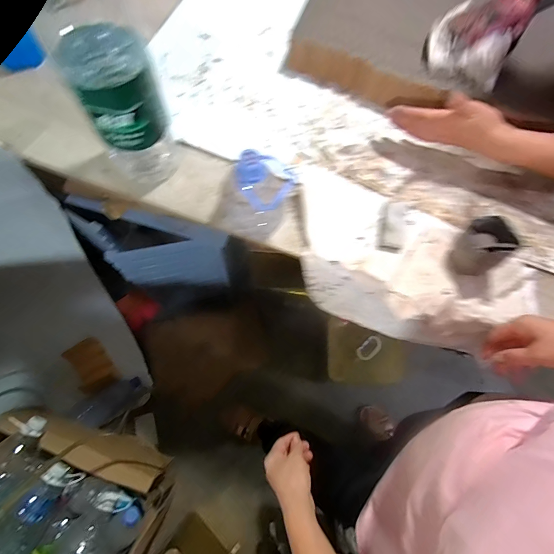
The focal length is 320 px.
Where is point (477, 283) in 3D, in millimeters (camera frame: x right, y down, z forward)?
(290, 10, 469)

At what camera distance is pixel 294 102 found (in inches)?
22.85

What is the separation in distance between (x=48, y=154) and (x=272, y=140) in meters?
0.35

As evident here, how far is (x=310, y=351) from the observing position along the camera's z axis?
1212mm

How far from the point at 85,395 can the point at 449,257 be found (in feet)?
3.90

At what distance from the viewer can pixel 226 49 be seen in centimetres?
61.7

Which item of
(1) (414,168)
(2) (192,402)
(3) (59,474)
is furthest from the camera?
(2) (192,402)

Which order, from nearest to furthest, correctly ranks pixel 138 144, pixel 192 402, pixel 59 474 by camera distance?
1. pixel 138 144
2. pixel 59 474
3. pixel 192 402

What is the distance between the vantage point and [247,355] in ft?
4.13

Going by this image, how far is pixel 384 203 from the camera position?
1.651 feet

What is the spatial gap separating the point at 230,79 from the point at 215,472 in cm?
120.4

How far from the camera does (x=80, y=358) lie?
111.7 cm

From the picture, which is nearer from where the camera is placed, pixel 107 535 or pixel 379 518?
pixel 379 518

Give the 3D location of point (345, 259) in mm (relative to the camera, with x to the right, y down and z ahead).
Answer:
(100, -25, 469)

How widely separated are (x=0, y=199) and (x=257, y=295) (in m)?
0.78

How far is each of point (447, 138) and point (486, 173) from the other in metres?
0.12

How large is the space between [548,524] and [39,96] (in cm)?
80.5

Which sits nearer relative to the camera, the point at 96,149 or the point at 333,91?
the point at 96,149

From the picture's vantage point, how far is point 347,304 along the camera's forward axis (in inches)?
21.88

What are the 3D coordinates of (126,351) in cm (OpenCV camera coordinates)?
(-54.5, 27.1, 117.7)

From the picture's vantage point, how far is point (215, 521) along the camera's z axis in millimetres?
1102

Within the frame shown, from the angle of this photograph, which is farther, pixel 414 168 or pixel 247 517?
pixel 247 517

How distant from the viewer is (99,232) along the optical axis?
817 millimetres
